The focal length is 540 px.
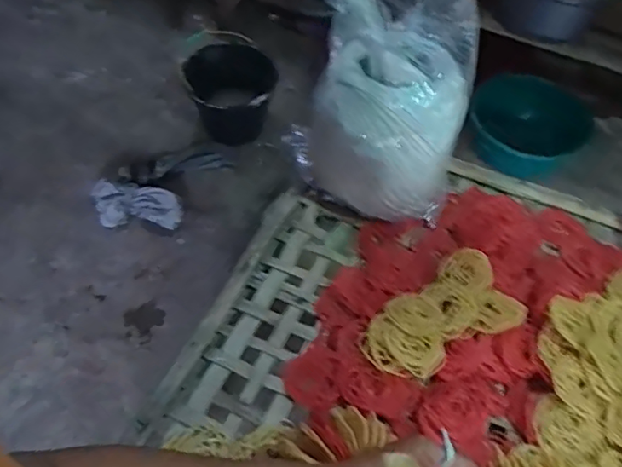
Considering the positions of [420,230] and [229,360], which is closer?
[229,360]

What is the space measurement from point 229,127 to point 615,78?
4.547 ft

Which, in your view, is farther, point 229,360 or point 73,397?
point 73,397

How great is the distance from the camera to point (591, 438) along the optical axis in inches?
21.31

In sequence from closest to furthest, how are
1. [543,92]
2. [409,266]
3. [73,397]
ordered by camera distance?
1. [409,266]
2. [73,397]
3. [543,92]

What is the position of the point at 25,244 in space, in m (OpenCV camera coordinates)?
(-0.975, 0.036, 1.826)

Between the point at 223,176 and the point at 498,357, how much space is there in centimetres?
155.1

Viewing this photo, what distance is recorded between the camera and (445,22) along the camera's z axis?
1.869 ft

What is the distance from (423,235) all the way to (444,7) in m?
0.27

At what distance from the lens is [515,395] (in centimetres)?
59.0

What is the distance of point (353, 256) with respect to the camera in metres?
0.68

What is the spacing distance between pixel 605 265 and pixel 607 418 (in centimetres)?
21.4

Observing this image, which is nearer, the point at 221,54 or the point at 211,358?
the point at 211,358

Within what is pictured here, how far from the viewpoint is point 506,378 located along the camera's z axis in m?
0.59

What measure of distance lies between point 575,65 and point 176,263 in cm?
154.3

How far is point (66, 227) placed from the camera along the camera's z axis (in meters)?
1.86

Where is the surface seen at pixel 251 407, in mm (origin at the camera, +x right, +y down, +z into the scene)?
(-63, 185, 568)

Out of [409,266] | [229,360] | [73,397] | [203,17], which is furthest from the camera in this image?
[203,17]

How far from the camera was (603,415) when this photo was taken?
54.9cm

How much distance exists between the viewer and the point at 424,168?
61.4cm

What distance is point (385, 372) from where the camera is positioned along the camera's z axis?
56.6 cm

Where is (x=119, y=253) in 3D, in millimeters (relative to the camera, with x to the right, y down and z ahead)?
(-657, 69, 1840)

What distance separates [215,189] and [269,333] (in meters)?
1.45
